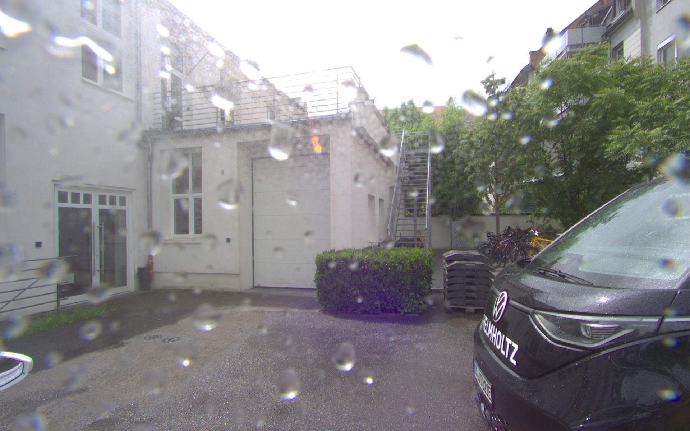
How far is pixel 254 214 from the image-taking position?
31.3 ft

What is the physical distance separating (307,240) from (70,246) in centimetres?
726

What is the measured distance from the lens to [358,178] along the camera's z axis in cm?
870

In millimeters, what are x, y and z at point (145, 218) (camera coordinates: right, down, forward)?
(-5410, -79, 9562)

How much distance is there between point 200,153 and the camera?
1003 centimetres

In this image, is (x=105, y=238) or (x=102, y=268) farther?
(x=105, y=238)

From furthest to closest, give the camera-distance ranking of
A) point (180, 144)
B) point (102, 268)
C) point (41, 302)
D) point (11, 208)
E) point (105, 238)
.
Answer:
point (105, 238), point (180, 144), point (102, 268), point (41, 302), point (11, 208)

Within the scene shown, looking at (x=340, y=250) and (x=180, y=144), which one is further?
(x=180, y=144)

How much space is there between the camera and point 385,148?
11.2 metres

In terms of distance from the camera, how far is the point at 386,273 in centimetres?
586

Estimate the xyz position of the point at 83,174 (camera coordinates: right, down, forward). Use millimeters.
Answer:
(-5888, -1038, 7934)

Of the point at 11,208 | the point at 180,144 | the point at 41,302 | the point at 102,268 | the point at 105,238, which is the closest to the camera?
the point at 11,208

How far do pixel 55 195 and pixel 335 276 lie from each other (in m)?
6.17

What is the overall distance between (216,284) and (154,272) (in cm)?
195

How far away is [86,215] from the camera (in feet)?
32.9

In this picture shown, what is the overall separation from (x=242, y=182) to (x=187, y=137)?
192 centimetres

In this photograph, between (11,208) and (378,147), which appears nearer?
(11,208)

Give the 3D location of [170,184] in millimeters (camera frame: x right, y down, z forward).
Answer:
(-4890, -1003, 9862)

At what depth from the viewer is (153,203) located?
31.4 ft

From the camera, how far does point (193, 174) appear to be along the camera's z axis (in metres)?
9.74

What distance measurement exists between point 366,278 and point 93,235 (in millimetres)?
6730

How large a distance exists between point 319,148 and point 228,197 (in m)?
2.62

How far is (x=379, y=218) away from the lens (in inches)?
454
